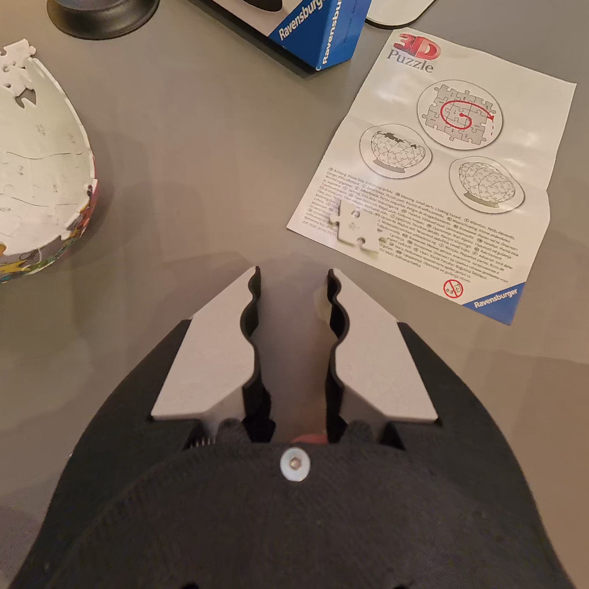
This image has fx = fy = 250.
how far is it the spot at [44, 145] to the spot at [528, 355]
(Unit: centimetres) Roughly is fine.
32
What is the distance between the camera and the spot at [479, 212], in centimetres? Roughly is fine.
17
From the camera, how far is the spot at [317, 294], in centimetres? Roughly is fine.
15
How far does the spot at [500, 275] lie from the point of view of this shot, in centimetres? Roughly is fine.
16
